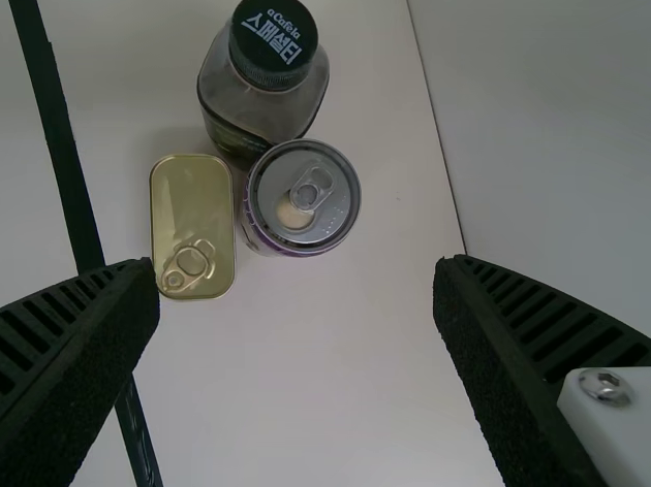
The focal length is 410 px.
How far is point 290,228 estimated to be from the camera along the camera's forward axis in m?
0.193

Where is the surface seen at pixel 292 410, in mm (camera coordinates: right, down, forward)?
(-27, 139, 337)

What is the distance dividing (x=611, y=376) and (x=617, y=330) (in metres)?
0.018

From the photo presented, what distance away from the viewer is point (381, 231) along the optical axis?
361 millimetres

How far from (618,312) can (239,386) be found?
0.894 ft

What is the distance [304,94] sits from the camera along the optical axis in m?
0.208

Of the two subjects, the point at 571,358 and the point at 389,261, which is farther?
the point at 389,261

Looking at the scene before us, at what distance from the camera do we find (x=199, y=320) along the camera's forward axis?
0.323m

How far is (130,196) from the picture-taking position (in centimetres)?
31.4

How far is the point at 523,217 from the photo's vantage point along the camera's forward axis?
0.996 feet

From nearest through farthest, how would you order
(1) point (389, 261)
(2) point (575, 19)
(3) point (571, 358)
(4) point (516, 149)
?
(3) point (571, 358) → (2) point (575, 19) → (4) point (516, 149) → (1) point (389, 261)

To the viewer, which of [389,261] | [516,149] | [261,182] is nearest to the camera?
[261,182]

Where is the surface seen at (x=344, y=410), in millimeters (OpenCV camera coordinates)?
(16, 143, 347)

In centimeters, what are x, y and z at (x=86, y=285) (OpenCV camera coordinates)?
(-5.6, 1.0, 9.5)

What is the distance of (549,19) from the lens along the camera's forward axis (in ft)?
0.797

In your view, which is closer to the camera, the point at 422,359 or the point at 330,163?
the point at 330,163

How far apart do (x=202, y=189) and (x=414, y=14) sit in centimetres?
25.8

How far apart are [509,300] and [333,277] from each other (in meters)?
0.262

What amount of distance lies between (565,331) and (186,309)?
0.291m

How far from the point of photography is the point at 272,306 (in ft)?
1.104

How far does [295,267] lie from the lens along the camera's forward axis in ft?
1.121

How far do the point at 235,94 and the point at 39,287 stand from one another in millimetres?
219
